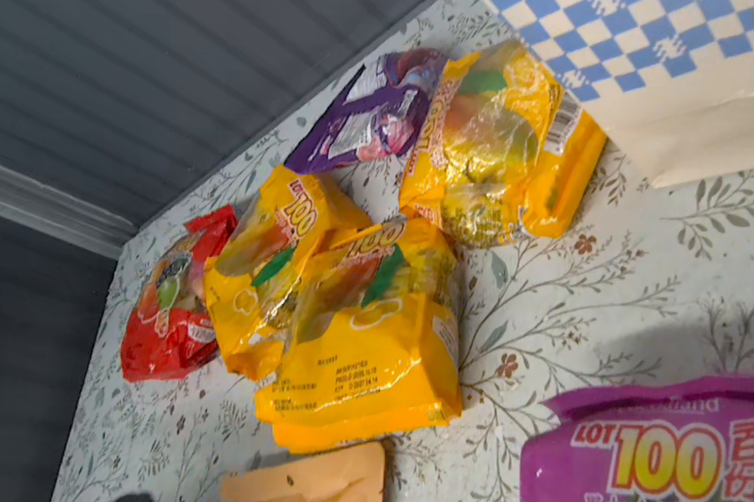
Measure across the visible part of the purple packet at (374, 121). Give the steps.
Real size ~ 13.4 cm
Opposite edges: (335, 169), (433, 49)
Size in pixels = sqrt((433 - 335)**2 + (169 - 49)**2) = 155 px
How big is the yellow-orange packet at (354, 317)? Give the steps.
Real size ~ 15.4 cm
Opposite edges: (352, 235), (359, 439)
Size in pixels = sqrt((359 - 352)**2 + (439 - 235)**2) = 204 px
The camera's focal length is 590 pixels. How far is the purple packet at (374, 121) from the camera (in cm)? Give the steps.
Distance from the camera = focal length * real size / size in pixels = 590 * 13.4 / 155 = 51.0 cm
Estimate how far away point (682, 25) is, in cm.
24.5
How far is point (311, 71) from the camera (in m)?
0.76
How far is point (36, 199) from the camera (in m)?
0.90
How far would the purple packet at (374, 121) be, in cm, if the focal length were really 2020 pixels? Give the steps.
Distance from the camera = focal length * real size / size in pixels = 2020 * 13.4 / 155 = 174.6 cm
